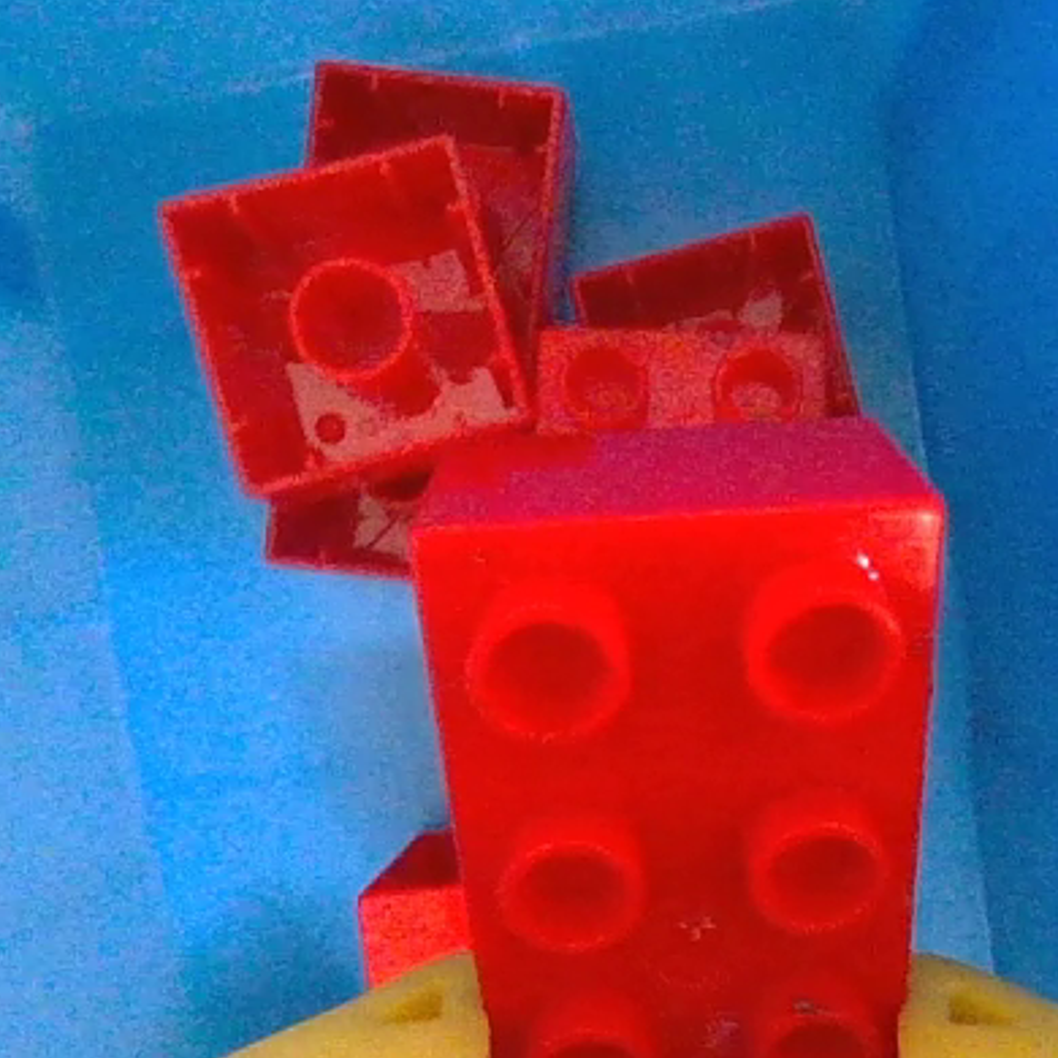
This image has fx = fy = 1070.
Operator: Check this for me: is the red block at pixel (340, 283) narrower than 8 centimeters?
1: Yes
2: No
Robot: 1
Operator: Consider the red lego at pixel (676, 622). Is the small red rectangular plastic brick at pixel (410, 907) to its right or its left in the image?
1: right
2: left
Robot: 2
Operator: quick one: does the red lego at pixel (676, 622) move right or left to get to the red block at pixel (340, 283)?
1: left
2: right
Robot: 1
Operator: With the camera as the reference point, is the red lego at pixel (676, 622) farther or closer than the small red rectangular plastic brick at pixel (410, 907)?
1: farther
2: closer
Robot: 2
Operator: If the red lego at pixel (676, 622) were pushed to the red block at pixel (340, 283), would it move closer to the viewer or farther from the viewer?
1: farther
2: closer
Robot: 1
